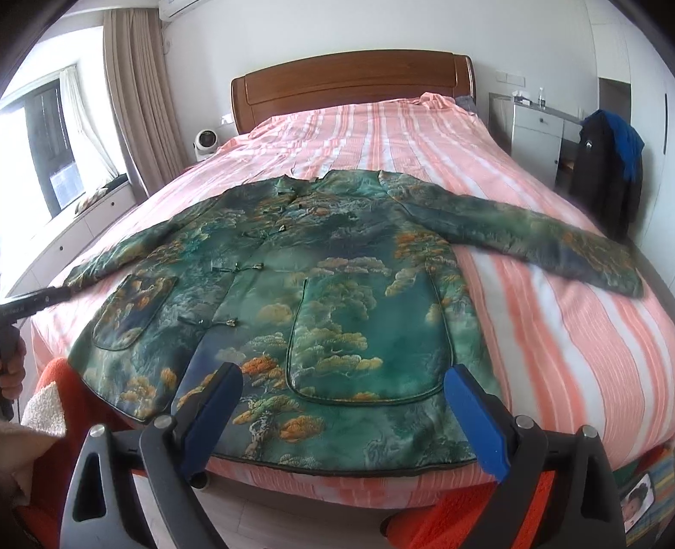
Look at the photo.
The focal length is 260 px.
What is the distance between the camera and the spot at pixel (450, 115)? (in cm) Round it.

141cm

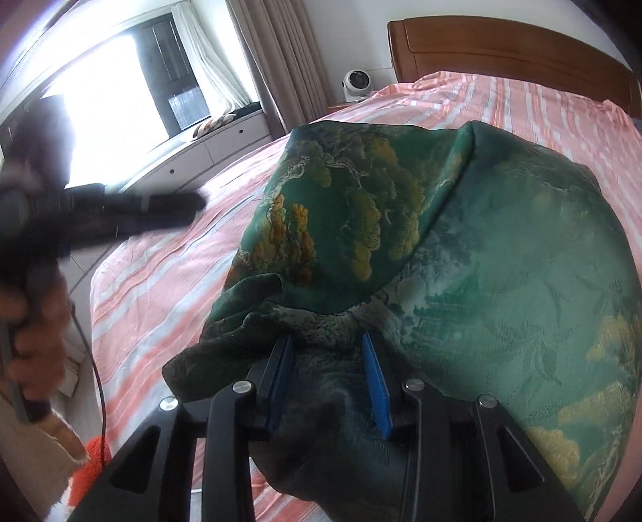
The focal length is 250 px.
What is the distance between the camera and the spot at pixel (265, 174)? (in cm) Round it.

44cm

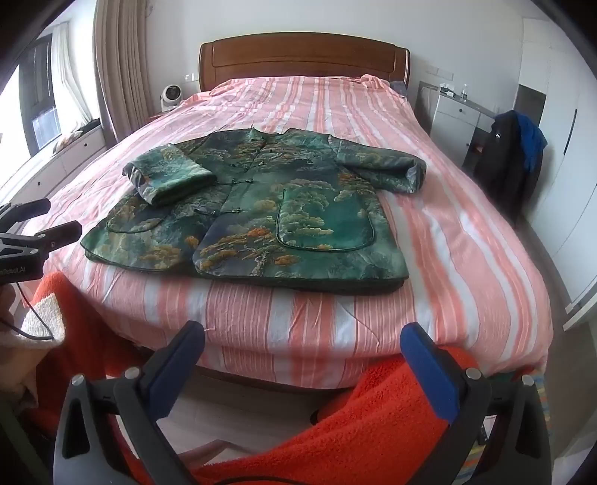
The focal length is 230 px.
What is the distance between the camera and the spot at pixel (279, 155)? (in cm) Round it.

52cm

